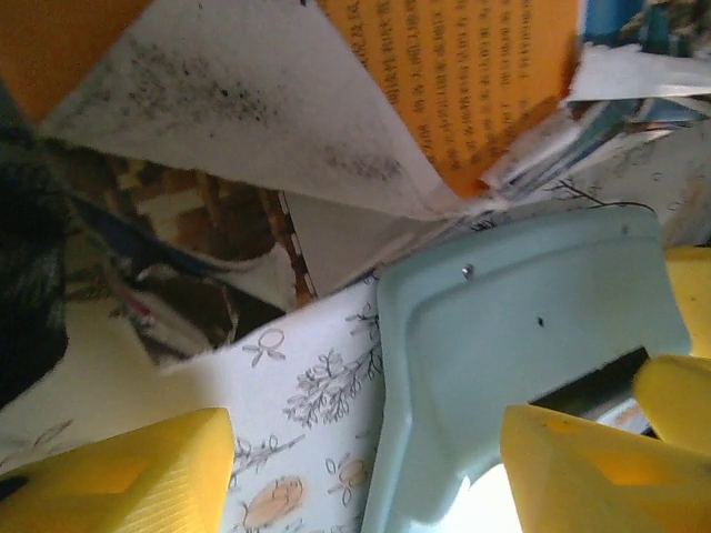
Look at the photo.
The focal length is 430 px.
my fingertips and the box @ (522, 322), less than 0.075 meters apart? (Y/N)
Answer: Y
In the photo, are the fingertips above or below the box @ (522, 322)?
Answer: below
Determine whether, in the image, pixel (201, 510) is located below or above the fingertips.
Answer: below
